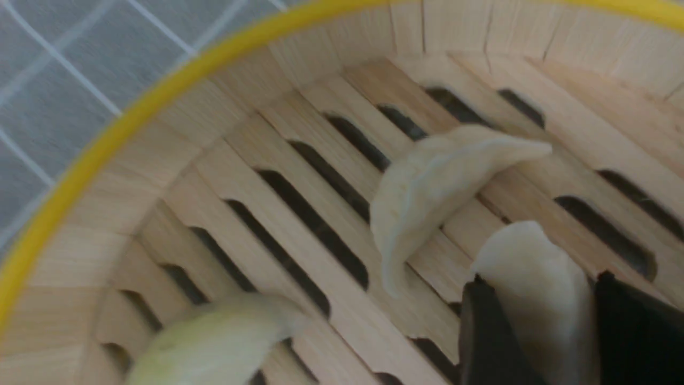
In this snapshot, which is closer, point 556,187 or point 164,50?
point 556,187

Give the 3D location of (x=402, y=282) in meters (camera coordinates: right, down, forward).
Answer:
(0.015, 0.024, 0.146)

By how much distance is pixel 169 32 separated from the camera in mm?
217

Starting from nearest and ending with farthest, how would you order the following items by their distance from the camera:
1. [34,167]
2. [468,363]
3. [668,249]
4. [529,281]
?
[468,363] → [529,281] → [668,249] → [34,167]

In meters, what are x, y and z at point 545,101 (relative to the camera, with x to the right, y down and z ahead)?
(0.062, -0.032, 0.155)

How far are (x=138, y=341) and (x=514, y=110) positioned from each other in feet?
0.453

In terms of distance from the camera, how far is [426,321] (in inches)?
5.64

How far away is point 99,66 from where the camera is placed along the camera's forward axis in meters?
0.219

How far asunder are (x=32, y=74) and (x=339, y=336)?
0.191 m

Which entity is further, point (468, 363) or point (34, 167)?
point (34, 167)

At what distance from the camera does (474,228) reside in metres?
0.148

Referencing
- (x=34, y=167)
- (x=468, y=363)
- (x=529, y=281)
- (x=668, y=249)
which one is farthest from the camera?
(x=34, y=167)

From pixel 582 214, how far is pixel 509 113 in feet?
0.127

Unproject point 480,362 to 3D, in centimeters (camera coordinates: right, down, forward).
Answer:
(2.2, 2.8, 8.4)

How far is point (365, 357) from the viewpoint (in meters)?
0.142

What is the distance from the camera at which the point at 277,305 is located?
5.63 inches

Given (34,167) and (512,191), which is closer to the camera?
(512,191)

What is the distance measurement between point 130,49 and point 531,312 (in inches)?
7.88

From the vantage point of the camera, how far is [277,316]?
5.52 inches

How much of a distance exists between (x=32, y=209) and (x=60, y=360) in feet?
0.296

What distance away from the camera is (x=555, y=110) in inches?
6.06

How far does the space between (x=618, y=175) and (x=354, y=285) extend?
87mm

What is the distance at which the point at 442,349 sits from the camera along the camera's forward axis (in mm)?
141
